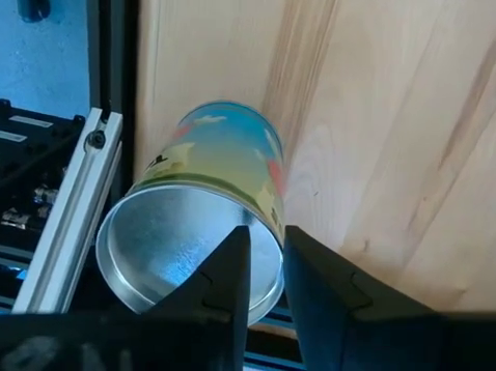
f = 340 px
Question: how far forward along the tool axis is the blue-and-yellow can located at column 210, row 175 relative to the finger tips
Answer: 0.008 meters

Question: From the camera's perspective on the wrist, up or down to point at the blue-and-yellow can located at column 210, row 175?
[A] up [B] down
Answer: A

Question: How far is the blue-and-yellow can located at column 210, row 175 laterally from where the fingertips are?
[A] left by 0.021 meters [B] right by 0.021 meters
Answer: A

Question: Which way is the metal frame rail located at column 64, row 236 from the gripper, left or right?
[A] left [B] right
Answer: A

Question: If I'm looking through this camera, how far away is the metal frame rail located at column 64, row 236?
[A] 0.180 meters [B] 0.253 meters
Answer: A

